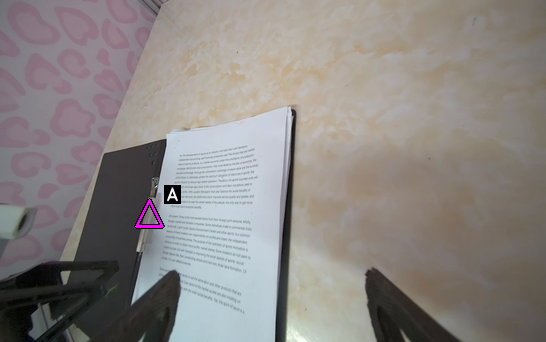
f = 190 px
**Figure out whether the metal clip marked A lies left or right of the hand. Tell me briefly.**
The metal clip marked A? left.

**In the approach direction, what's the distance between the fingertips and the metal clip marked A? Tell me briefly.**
Estimated 0.170 metres.

